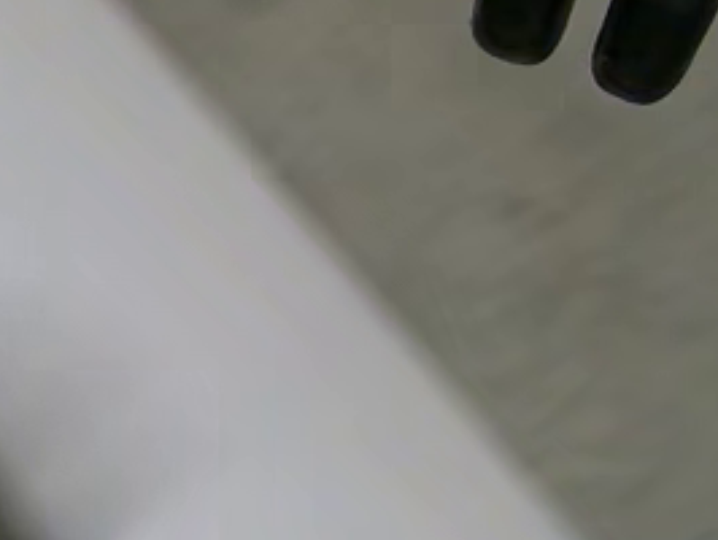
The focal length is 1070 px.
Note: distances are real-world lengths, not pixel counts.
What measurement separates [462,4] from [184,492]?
13.68 inches

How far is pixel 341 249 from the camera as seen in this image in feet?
2.189

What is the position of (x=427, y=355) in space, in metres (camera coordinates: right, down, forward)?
(0.041, 0.053, 0.674)

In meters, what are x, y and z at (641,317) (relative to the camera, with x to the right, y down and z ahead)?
(0.162, 0.028, 0.647)

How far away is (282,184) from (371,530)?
24.8 cm

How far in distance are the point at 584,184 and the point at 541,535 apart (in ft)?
0.706

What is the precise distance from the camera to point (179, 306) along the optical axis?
0.485 meters

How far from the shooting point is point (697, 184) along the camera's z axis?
0.624 metres

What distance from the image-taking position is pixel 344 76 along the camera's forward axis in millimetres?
642

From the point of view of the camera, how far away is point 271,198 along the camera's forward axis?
661 mm

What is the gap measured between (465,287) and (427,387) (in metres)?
0.065

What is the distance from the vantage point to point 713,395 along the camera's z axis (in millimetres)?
651

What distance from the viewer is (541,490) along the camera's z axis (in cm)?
68.3

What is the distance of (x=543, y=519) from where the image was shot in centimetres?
68.5

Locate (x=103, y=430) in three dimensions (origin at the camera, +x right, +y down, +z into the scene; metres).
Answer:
(-0.093, 0.059, 0.380)

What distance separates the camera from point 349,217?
2.171ft
